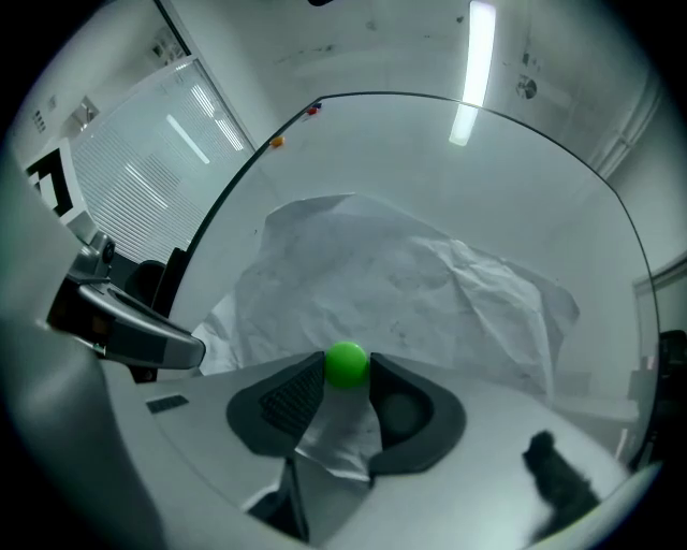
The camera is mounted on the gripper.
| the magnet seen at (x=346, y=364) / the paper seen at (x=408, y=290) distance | 69 mm |
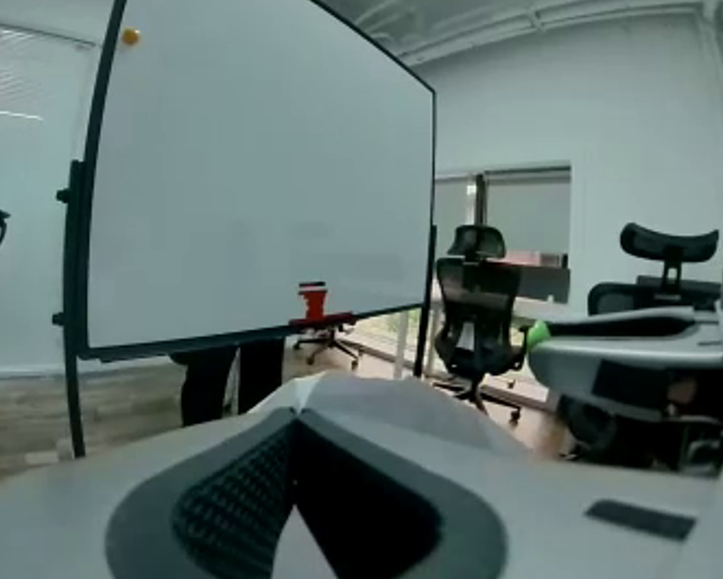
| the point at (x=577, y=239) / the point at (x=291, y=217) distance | 2309 mm |
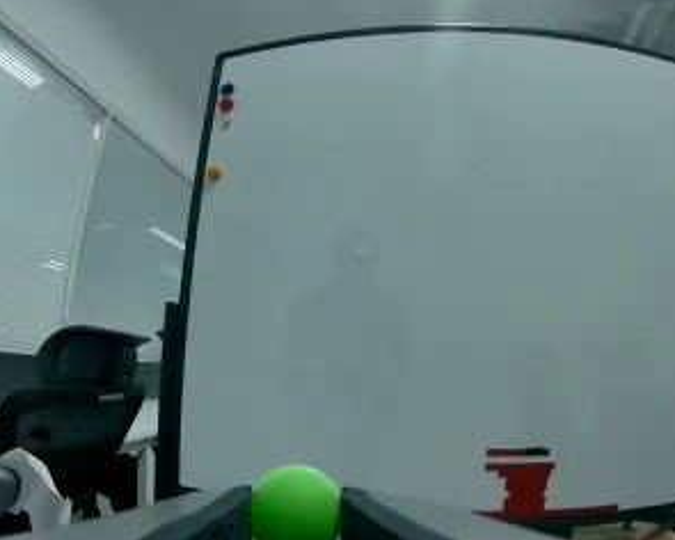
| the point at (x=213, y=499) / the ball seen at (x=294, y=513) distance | 27 mm |
